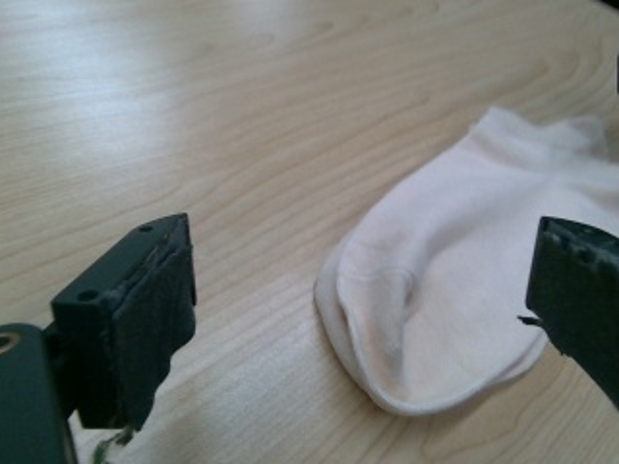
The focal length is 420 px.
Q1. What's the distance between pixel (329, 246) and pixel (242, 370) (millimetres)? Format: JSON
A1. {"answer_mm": 59}

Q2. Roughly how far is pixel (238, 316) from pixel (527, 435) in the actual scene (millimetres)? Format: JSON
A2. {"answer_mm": 100}

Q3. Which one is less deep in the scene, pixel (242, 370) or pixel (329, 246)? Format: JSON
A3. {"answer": "pixel (242, 370)"}

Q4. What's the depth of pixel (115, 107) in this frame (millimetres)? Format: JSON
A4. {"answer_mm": 194}

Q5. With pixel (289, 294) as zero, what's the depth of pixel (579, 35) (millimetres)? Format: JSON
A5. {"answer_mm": 210}

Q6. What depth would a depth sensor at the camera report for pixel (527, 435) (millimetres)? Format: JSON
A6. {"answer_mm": 130}

